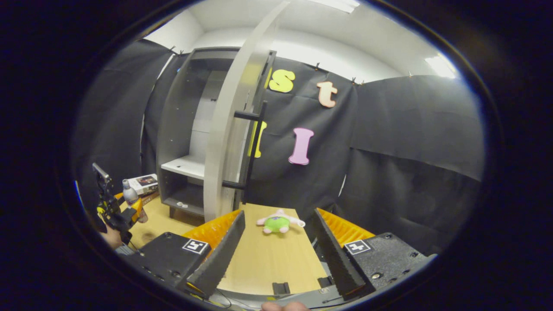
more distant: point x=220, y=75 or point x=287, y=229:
point x=220, y=75
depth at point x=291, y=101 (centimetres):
105.2
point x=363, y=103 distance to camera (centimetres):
98.2
